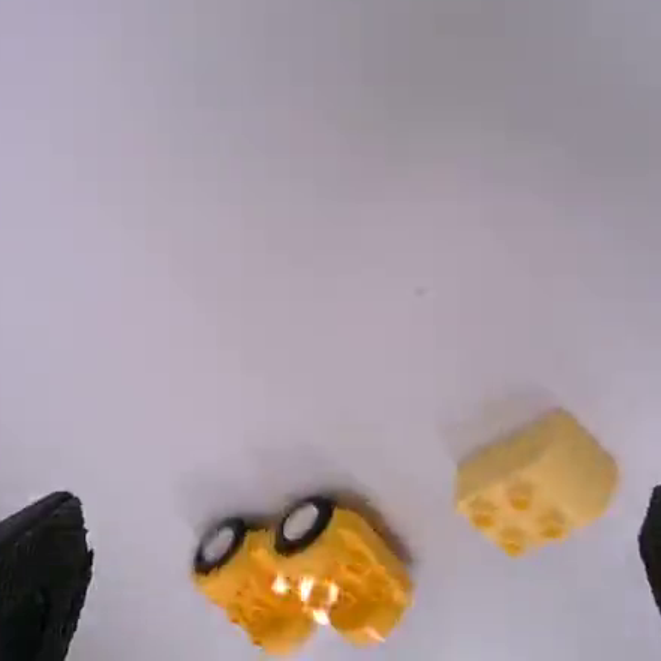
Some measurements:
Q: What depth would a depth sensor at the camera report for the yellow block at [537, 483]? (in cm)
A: 19.3 centimetres
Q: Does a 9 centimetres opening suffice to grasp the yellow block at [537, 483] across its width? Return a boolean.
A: True
